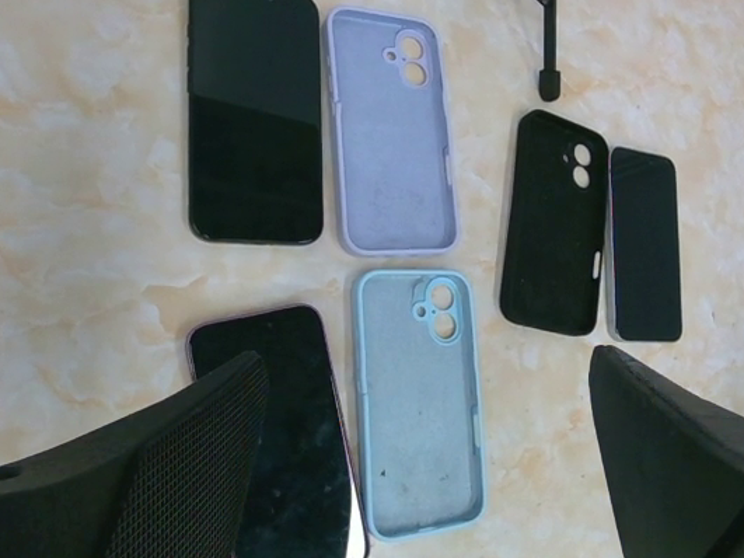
Please, the length of the black phone case at (558, 209) (centimeters)? Leave out the unit.
Answer: 15.3
Find the depth of the black phone case at (558, 209). Use centimeters. Leave out the unit.
Answer: 42.5
